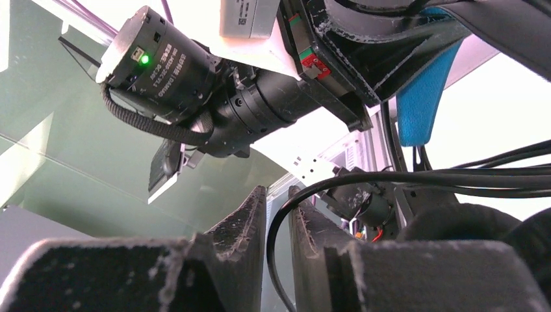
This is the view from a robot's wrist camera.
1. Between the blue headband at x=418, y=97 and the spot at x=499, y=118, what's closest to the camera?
The blue headband at x=418, y=97 is in front.
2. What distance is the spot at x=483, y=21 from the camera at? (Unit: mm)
Roughly 133 millimeters.
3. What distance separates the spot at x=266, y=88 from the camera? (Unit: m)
0.183 meters.
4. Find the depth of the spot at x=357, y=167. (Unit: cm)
Close to 68.8 centimeters.
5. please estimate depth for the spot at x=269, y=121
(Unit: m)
It's about 0.200 meters away.
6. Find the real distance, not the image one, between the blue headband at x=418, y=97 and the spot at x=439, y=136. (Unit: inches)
They're about 15.2 inches apart.
